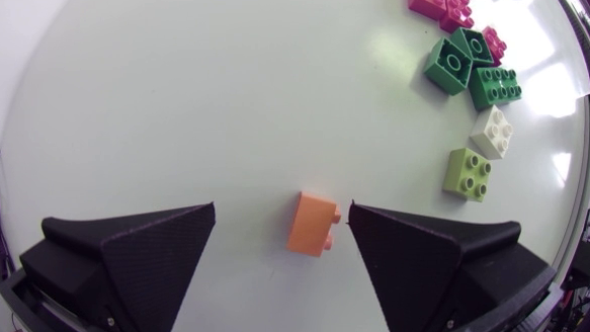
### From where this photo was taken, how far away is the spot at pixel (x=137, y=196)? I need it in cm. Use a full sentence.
Measured from the camera, the spot at pixel (x=137, y=196) is 15 cm away.

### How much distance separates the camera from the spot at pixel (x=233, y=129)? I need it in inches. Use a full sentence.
From the lens, the spot at pixel (x=233, y=129) is about 6 in away.

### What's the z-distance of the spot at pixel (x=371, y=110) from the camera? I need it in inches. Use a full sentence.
From the lens, the spot at pixel (x=371, y=110) is about 6 in away.

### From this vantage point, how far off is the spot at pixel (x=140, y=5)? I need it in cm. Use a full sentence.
The depth of the spot at pixel (x=140, y=5) is 16 cm.

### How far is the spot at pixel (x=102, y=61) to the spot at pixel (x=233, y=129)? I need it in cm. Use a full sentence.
The Euclidean distance from the spot at pixel (x=102, y=61) to the spot at pixel (x=233, y=129) measures 17 cm.

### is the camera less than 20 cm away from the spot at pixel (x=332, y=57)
Yep

